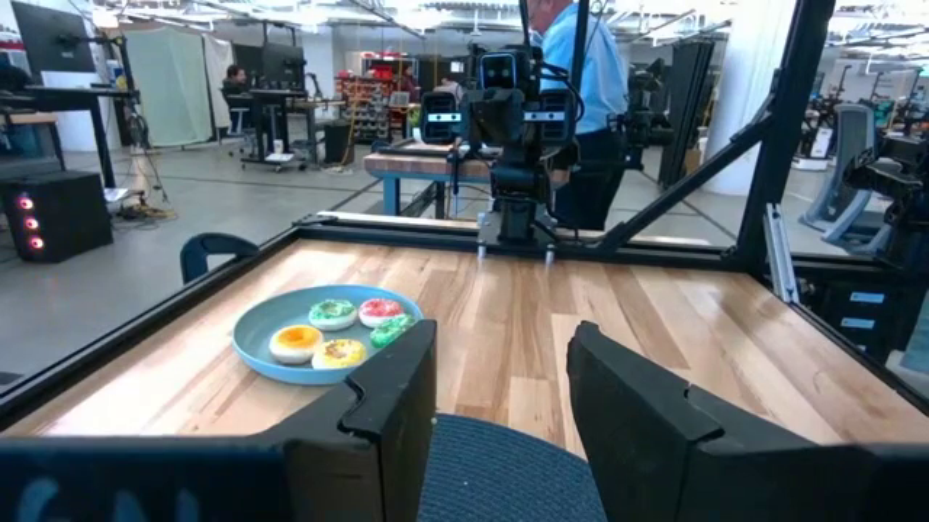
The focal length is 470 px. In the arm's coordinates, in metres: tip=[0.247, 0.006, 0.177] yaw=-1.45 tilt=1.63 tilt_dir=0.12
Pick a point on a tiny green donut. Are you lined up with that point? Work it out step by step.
Tiny green donut: at (334, 309)
Going straight down, the gripper lands: below the image
Error right in the image ≈ -0.151 m
Error up in the image ≈ 0.383 m
Image right, in the arm's axes = (cos(yaw), sin(yaw)) = (cos(-1.45), sin(-1.45)) = (0.121, -0.993)
Image up, in the arm's axes = (-sin(yaw), cos(yaw)) = (0.993, 0.121)
Move = error right × image right + error up × image up = -0.151 × (0.121, -0.993) + 0.383 × (0.993, 0.121) = (0.362, 0.196) m
Goal = tip + move = (0.247, 0.006) + (0.362, 0.196) = (0.609, 0.202) m
Distance to move = √(0.362² + 0.196²) = 0.412 m
Lined up (within 0.02 m)? 0.412 ≥ 0.02, so no
